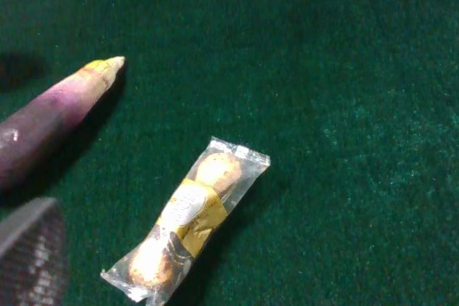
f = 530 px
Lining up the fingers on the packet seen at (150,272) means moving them 0.07 m to the left and 0.17 m down.
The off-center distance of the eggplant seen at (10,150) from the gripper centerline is 0.19 m to the left.
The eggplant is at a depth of 0.42 m.
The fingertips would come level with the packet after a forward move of 0.19 m.
